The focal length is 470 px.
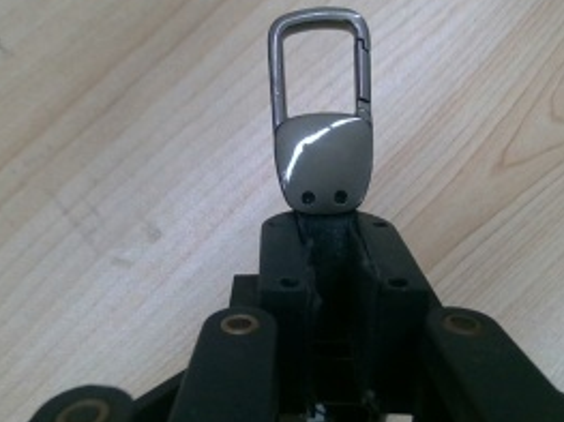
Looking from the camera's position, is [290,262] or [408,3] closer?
[290,262]

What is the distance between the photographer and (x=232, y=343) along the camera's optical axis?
0.231 feet

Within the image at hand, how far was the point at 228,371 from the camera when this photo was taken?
0.06 meters

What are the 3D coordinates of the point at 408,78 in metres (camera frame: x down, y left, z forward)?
(-0.051, -0.048, 0.180)

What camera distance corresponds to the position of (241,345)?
7.0 centimetres

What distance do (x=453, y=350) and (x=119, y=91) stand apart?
0.16 m

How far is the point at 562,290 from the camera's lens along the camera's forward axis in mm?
170

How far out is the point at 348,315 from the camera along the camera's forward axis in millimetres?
105

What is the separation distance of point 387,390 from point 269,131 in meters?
0.12

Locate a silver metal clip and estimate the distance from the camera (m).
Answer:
(318,151), 0.106 m

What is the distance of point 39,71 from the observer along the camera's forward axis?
0.18 metres

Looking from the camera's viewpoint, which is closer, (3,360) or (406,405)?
(406,405)

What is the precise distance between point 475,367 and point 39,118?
6.90 inches

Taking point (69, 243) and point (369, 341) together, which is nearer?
point (369, 341)

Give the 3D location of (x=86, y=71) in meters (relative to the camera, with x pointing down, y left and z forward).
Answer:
(-0.054, 0.076, 0.180)

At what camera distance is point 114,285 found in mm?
171

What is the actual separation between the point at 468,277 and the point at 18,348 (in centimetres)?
16.8

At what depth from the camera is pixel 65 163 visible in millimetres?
176
